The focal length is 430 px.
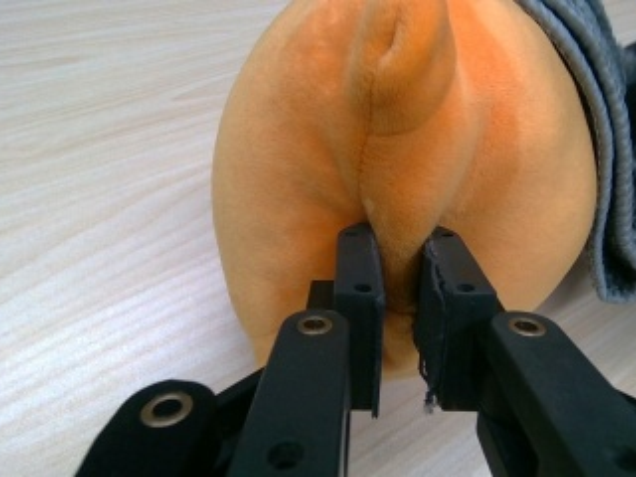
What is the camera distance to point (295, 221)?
0.10 meters

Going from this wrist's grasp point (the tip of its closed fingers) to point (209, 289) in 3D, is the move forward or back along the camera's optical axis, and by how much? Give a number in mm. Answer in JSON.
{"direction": "forward", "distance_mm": 75}

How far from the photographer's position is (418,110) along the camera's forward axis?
82 millimetres

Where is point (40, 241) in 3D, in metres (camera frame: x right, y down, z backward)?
(-0.119, 0.001, -0.196)

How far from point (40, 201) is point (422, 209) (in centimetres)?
18.9

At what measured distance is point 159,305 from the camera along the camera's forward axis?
0.18 meters

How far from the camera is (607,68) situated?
4.93 inches

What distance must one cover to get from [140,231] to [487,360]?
0.17 m

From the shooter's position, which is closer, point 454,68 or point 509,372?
point 509,372

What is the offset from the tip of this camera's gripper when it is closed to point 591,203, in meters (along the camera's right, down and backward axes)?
(0.065, -0.018, -0.014)

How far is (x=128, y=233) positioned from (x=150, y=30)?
158 mm

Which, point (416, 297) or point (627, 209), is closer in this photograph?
point (416, 297)

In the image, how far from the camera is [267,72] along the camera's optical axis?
93 millimetres

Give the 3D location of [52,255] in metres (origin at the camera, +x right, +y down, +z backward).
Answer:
(-0.111, 0.007, -0.193)

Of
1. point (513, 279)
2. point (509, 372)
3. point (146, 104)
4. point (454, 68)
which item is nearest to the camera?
point (509, 372)

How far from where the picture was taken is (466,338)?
0.07m

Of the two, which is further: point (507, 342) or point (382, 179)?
point (382, 179)

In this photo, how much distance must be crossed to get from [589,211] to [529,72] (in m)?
0.05

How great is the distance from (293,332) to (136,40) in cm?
27.4

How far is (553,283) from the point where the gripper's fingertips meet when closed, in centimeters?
5.0

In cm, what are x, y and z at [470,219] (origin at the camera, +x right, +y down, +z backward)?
(3.5, -0.4, -9.7)

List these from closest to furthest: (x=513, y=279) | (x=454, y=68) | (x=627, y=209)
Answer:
1. (x=454, y=68)
2. (x=513, y=279)
3. (x=627, y=209)

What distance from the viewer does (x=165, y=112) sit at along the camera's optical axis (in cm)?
24.6

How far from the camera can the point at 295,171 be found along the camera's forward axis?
9.6cm

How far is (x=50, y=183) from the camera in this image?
8.42 inches

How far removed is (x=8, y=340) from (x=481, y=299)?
0.580 feet

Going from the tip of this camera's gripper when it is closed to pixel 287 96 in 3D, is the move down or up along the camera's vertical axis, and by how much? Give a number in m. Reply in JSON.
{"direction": "up", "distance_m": 0.037}
